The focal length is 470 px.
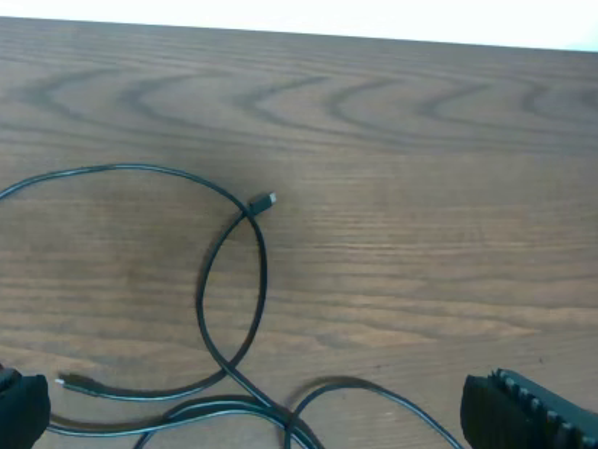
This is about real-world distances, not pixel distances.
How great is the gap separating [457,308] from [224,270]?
0.682ft

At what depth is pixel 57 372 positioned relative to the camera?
0.322 meters

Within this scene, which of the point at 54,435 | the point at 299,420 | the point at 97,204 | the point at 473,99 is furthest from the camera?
the point at 473,99

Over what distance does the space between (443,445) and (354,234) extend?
0.602ft

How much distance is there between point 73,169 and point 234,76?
7.37 inches

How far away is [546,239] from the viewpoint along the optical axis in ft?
1.592

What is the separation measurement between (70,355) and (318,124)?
0.309 metres

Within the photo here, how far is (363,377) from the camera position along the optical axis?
378mm

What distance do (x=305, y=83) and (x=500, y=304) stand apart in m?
0.287

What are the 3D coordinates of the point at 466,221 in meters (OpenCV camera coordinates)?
(0.161, -0.003, 0.471)

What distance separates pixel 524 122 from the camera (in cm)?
55.2

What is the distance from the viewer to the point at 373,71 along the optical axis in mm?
531

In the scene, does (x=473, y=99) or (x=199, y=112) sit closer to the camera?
(x=199, y=112)

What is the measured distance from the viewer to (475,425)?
9.2 cm

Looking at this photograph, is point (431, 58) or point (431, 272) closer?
point (431, 272)

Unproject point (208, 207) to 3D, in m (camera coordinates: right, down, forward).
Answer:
(-0.080, -0.015, 0.408)

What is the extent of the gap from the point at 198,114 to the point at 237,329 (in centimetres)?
21.1

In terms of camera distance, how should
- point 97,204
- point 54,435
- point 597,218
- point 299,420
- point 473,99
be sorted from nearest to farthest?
point 54,435, point 299,420, point 97,204, point 597,218, point 473,99

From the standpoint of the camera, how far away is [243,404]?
0.342 m

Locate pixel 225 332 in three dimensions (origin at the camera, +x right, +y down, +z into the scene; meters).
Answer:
(-0.058, 0.084, 0.365)

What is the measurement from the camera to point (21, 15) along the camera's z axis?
44.7 centimetres

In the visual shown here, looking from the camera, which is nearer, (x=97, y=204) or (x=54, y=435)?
(x=54, y=435)

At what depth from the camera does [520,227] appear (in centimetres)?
48.4
